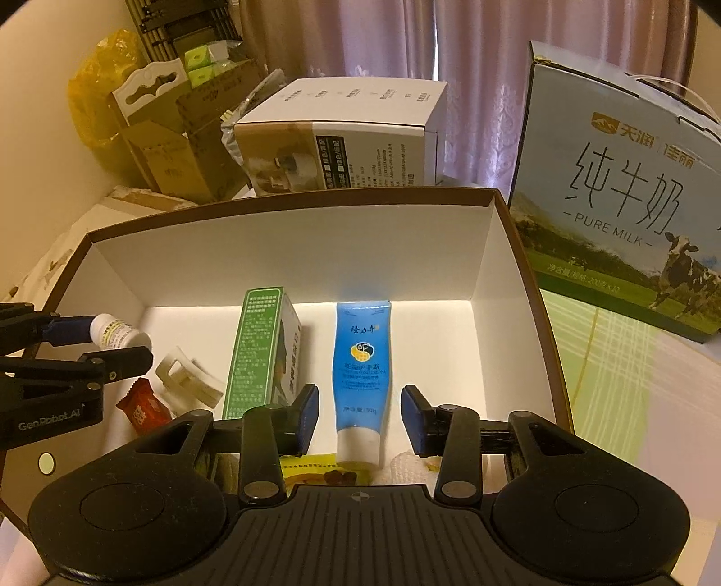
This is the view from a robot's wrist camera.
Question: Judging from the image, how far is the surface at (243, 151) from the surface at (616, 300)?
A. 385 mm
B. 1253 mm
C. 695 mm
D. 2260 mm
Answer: A

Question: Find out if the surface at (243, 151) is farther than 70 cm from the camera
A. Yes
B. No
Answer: B

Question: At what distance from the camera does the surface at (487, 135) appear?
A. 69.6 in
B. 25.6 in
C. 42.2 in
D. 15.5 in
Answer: C

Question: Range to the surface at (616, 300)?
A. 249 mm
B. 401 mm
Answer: A

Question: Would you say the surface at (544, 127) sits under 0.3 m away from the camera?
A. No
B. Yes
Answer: B

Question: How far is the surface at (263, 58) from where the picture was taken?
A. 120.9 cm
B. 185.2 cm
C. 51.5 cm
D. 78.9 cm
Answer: A

